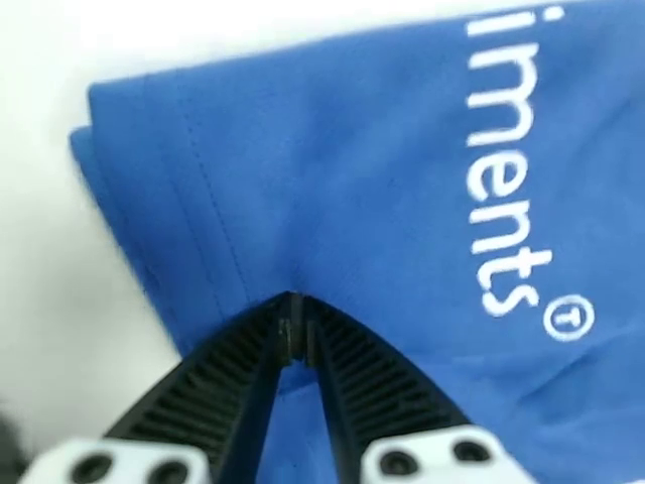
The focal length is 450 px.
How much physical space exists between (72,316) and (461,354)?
0.110 meters

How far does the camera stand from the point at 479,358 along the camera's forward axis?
5.04 inches

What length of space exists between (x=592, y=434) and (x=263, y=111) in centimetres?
13.5

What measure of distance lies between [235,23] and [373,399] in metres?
0.083

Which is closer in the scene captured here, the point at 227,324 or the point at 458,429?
the point at 458,429

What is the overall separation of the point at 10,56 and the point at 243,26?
5.2 cm

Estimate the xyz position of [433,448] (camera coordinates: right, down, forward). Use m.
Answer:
(0.018, 0.034, 0.075)

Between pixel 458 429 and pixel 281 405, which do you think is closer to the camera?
pixel 458 429

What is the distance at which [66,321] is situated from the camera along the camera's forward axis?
0.129 metres

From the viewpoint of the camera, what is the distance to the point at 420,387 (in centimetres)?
9.0

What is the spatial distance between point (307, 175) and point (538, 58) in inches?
2.25

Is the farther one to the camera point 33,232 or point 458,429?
point 33,232

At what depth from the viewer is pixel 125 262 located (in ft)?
0.400

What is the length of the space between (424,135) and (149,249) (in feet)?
0.238

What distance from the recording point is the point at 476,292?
4.76 inches

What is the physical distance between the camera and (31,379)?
13.8cm

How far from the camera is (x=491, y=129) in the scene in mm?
106

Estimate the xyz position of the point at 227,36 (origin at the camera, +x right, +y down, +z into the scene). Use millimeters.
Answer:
(-21, -44, 99)

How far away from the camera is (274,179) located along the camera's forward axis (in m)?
0.108

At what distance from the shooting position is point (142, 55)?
101 millimetres

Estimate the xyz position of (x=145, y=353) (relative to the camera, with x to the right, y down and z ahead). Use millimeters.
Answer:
(-52, 33, 134)
